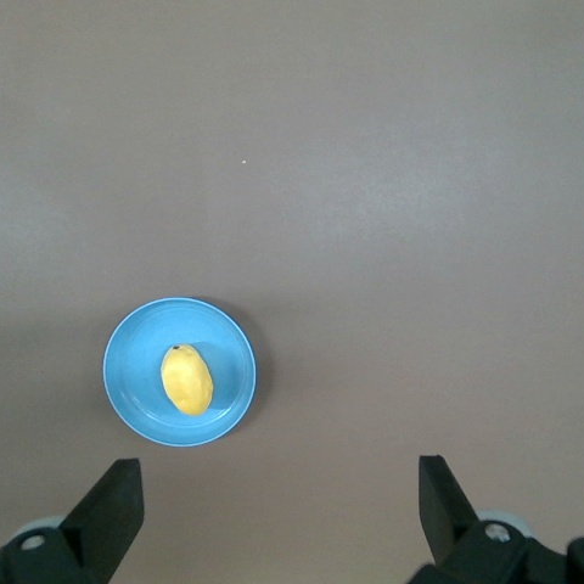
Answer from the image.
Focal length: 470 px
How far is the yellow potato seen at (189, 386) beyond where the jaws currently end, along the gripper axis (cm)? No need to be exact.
40cm
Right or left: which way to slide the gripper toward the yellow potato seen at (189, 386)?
left
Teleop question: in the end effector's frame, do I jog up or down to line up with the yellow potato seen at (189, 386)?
down
